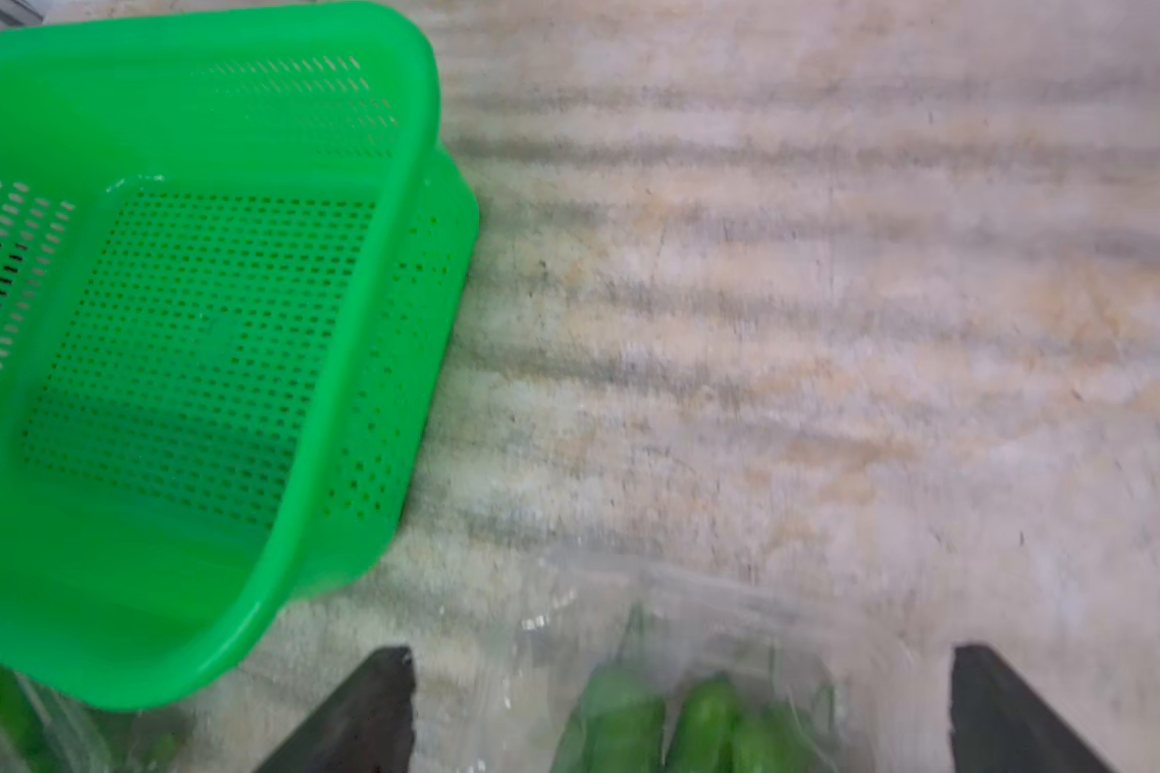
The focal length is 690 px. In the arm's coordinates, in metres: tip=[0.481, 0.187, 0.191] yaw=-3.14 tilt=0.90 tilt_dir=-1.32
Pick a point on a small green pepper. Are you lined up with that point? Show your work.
Small green pepper: pixel (698, 752)
Where the gripper would land if lowered vertically: (828, 648)
Offset right in the picture ≈ -0.038 m
Offset up in the picture ≈ -0.028 m
Picture right, in the arm's axes = (cos(yaw), sin(yaw)) = (cos(-3.14), sin(-3.14)) = (-1.000, -0.002)
Picture up, in the arm's axes = (-sin(yaw), cos(yaw)) = (0.002, -1.000)
Move = offset right × picture right + offset up × picture up = -0.038 × (-1.000, -0.002) + (-0.028) × (0.002, -1.000) = (0.038, 0.028) m
Goal = tip + move = (0.481, 0.187) + (0.038, 0.028) = (0.519, 0.215) m
Distance to move = √(0.038² + 0.028²) = 0.047 m
Lined up (within 0.02 m)? 0.047 ≥ 0.02, so no
